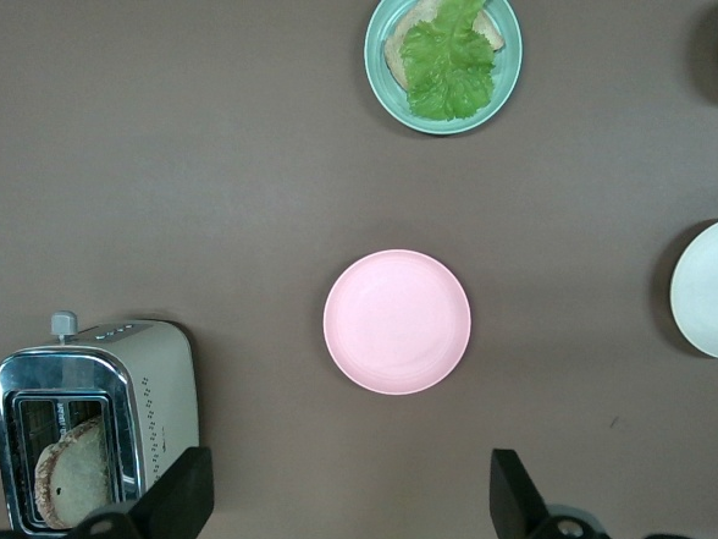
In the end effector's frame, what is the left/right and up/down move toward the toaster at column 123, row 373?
Left by 10.4 in / down by 1.8 in
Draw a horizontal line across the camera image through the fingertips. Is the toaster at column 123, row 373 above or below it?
Above
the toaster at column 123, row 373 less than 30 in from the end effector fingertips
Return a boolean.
True
